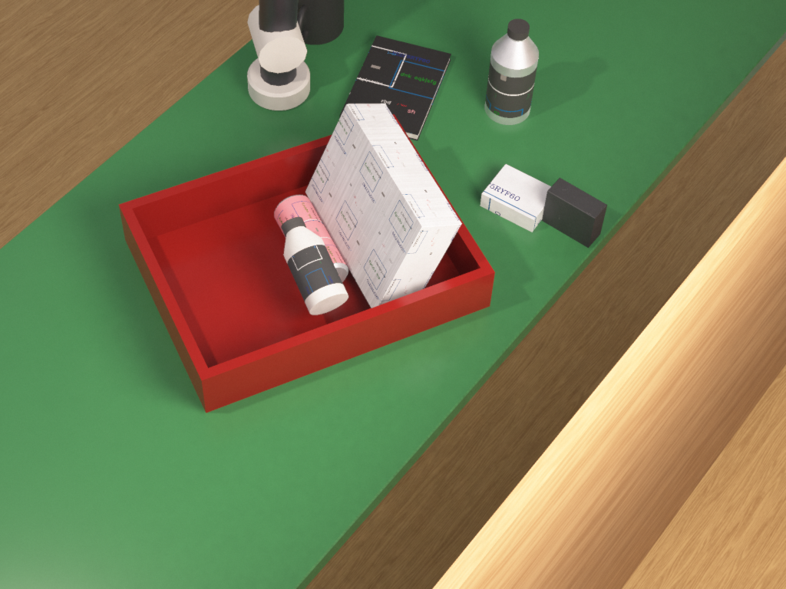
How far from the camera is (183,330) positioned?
1.800 meters

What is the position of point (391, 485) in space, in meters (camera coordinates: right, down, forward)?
(-0.001, 0.234, 1.788)

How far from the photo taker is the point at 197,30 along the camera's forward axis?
3365mm

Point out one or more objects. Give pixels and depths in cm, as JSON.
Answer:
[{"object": "mug", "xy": [320, 20], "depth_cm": 216.5}, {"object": "bottle", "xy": [512, 75], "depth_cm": 203.9}]

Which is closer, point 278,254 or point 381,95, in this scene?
point 278,254

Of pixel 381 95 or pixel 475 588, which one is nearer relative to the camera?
pixel 475 588

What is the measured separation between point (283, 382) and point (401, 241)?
23.2 cm

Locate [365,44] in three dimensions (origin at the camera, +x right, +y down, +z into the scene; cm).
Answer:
(-4.1, -37.9, 220.9)

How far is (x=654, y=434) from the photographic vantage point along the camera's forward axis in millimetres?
1939

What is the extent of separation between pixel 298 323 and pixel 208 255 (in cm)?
16.4

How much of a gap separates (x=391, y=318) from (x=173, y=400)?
29.2 centimetres

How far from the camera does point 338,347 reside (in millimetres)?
1839

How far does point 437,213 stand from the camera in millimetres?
1811

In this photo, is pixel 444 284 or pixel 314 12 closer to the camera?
pixel 444 284

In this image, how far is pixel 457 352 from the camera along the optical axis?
1885 millimetres

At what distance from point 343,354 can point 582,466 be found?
14.82 inches

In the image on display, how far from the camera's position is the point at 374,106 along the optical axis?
1918mm

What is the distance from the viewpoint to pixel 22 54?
129.92 inches
